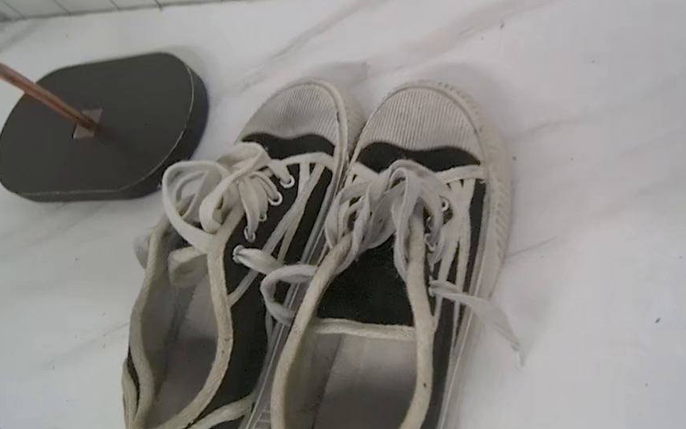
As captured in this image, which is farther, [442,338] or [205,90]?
[205,90]

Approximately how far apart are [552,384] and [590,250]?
7.1 cm

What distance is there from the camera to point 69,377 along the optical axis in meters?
0.41

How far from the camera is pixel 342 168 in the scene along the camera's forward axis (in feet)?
1.11

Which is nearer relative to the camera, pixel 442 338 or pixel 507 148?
pixel 442 338

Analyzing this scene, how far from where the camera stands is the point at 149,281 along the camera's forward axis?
12.44 inches

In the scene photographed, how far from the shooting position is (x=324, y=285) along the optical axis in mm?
270

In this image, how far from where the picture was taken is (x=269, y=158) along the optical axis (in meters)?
0.33

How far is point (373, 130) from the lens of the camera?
0.34 meters

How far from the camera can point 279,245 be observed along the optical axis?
1.049 feet

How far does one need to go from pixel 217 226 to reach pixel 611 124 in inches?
9.15

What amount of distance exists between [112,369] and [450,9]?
34.1cm

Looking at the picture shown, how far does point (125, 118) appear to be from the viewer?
18.37 inches

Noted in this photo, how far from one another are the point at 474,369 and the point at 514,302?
0.04m

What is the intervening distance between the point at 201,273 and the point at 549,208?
202 mm

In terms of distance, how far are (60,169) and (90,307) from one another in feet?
0.39

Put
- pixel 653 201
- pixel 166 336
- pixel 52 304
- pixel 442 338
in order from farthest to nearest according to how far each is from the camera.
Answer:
pixel 52 304, pixel 166 336, pixel 653 201, pixel 442 338

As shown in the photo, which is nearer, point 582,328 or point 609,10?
point 582,328

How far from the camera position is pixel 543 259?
288 mm

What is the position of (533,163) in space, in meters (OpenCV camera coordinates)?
(0.115, -0.028, 0.311)

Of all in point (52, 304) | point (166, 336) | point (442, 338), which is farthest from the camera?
point (52, 304)

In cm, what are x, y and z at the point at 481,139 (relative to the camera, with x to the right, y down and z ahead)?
(8.1, -4.0, 30.1)

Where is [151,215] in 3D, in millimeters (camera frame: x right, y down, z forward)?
(-147, 1, 437)
